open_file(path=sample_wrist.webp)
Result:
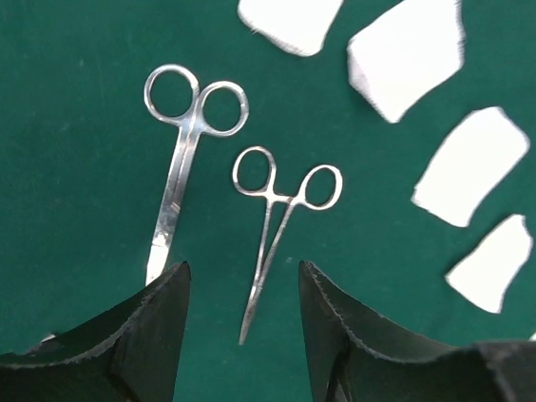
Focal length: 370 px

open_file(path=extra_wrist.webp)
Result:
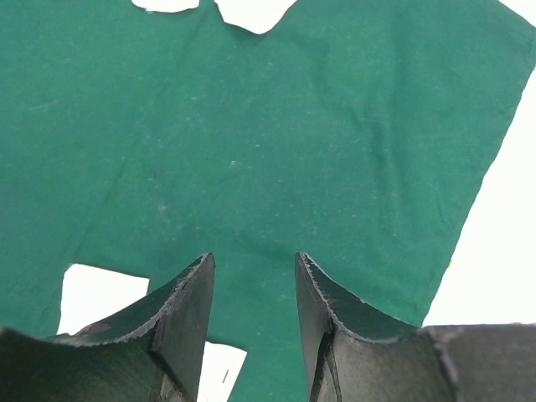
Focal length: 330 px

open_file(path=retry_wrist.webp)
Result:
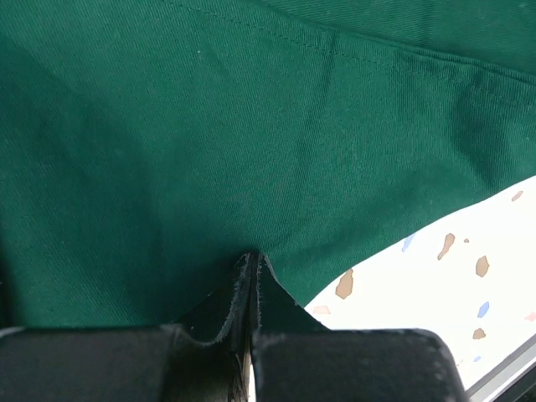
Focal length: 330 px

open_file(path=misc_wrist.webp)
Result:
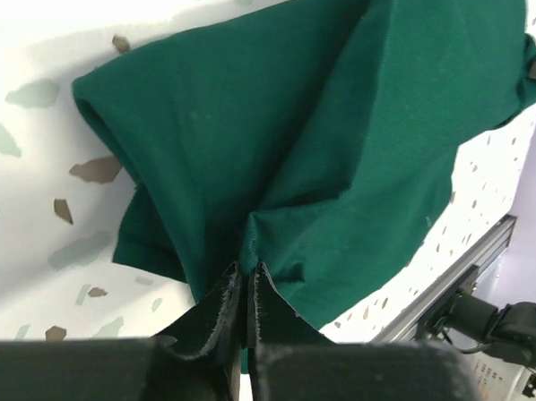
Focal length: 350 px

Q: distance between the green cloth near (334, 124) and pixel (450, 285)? 48.6 cm
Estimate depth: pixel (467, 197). 48.5 cm
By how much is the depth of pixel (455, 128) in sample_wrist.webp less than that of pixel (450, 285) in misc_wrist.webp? 31.0 cm
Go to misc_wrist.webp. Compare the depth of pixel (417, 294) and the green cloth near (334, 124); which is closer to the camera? The green cloth near (334, 124)
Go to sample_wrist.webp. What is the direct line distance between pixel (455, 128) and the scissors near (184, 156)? 16.6 cm
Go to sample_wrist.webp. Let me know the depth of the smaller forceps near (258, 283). 22.8 cm
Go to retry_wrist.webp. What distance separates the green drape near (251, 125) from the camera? 12.5 cm
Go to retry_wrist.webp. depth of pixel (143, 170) 11.2 cm
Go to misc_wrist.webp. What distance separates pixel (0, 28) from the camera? 11.3 cm
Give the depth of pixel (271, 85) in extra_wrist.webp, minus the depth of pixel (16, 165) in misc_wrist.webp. 13.7 cm
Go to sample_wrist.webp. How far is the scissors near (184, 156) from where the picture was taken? 19.6 cm
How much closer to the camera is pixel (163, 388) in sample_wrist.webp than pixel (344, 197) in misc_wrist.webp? 6.4 cm
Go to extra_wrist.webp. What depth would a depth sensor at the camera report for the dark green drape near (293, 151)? 26.8 cm
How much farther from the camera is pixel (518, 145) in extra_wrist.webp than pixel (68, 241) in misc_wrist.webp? 16.3 cm
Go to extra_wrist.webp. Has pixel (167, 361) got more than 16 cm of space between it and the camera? Nope
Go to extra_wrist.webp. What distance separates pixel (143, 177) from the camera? 24.8 cm
